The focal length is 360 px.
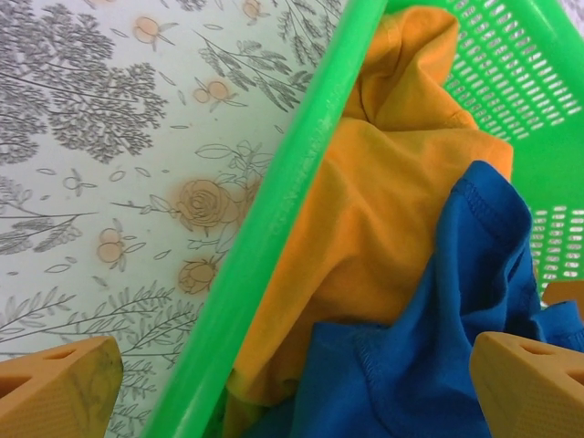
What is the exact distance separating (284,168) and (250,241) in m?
0.026

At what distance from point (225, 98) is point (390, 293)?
14.2 centimetres

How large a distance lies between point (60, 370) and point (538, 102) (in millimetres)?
316

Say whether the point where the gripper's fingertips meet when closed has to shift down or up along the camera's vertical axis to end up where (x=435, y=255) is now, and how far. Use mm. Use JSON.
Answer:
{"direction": "up", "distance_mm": 20}

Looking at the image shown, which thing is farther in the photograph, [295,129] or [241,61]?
[241,61]

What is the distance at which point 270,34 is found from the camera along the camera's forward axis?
0.752 feet

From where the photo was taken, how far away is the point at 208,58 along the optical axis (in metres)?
0.207

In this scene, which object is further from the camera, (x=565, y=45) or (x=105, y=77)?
(x=565, y=45)

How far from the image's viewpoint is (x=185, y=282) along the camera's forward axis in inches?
7.45

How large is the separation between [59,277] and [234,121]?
0.399 ft

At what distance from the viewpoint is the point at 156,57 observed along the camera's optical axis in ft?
0.630

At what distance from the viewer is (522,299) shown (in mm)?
151

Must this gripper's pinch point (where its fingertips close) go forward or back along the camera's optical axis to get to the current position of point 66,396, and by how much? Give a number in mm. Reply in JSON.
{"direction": "back", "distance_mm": 20}

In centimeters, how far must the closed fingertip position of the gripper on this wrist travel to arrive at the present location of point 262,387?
7.9

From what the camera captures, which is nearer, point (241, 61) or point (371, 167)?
point (371, 167)

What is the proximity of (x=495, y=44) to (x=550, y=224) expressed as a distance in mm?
150

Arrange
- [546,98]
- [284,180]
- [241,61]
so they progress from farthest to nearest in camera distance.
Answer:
[546,98]
[241,61]
[284,180]

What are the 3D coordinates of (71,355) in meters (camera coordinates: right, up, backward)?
(-0.049, -0.031, -0.080)

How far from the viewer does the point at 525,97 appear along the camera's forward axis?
0.258m

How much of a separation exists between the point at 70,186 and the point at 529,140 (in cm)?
32.1

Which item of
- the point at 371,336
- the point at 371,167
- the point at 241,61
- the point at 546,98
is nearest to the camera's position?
the point at 371,336

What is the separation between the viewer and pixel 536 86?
0.249 m

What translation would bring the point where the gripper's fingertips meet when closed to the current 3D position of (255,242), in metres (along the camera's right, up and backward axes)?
(-0.012, 0.028, -0.012)

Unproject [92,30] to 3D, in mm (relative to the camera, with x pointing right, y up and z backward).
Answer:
(-98, 94, -178)

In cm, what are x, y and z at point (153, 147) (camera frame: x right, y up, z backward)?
(-7.0, 3.8, -18.7)

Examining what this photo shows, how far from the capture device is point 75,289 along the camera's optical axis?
16.4 cm

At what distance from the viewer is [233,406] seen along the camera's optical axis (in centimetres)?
17.4
